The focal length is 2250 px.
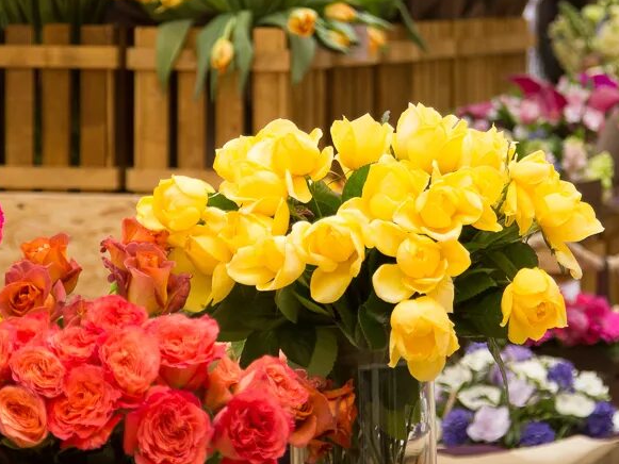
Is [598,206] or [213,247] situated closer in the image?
[213,247]

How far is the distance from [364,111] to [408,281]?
71.0 inches

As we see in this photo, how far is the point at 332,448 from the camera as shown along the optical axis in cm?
202

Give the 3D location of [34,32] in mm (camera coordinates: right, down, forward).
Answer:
(-424, -308, 3473)

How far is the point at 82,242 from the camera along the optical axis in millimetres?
3416

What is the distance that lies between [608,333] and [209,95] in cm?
76

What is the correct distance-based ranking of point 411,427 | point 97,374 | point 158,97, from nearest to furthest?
point 97,374 → point 411,427 → point 158,97

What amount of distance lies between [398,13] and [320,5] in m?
0.57

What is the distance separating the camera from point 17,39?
3.48 metres

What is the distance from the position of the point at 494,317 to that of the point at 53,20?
164 centimetres

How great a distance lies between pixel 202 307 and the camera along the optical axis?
196 cm

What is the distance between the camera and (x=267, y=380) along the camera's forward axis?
1767 mm

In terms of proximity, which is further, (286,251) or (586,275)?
(586,275)

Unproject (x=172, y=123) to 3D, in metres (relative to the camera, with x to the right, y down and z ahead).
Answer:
(-0.21, -0.17, 3.45)

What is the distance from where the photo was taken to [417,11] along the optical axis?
4114 millimetres

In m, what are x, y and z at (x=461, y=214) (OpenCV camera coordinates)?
(0.13, -0.01, 1.91)

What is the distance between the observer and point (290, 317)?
1965 millimetres

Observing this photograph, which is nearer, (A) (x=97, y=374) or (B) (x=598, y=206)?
(A) (x=97, y=374)

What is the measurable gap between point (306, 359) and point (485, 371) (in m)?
1.33

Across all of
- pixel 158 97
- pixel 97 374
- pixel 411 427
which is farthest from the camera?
pixel 158 97

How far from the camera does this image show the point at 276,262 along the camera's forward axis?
192cm

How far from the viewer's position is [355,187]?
1.97 m

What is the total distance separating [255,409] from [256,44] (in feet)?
5.48
